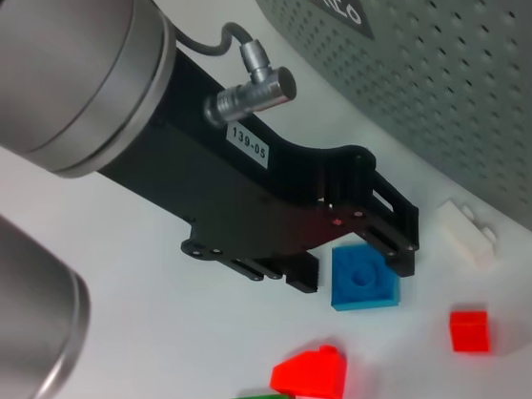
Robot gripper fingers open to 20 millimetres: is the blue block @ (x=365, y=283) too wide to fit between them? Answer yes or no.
Yes.
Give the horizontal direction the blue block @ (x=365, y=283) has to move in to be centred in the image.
Left.
